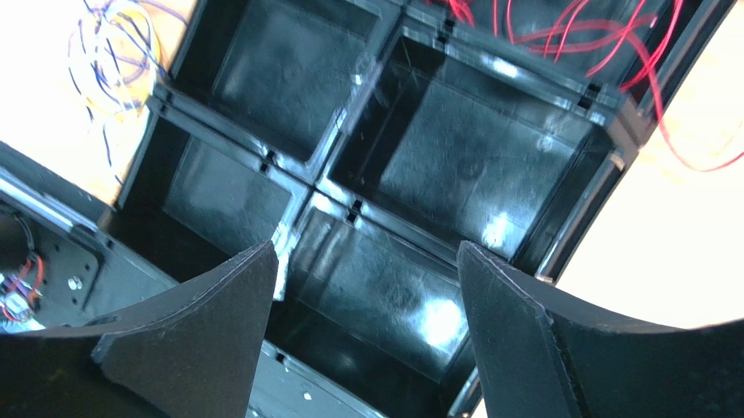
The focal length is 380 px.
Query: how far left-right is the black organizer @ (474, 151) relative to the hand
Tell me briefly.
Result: Should be 0.084 metres to the right.
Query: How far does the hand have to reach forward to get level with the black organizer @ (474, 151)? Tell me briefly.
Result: It's 0.140 metres.
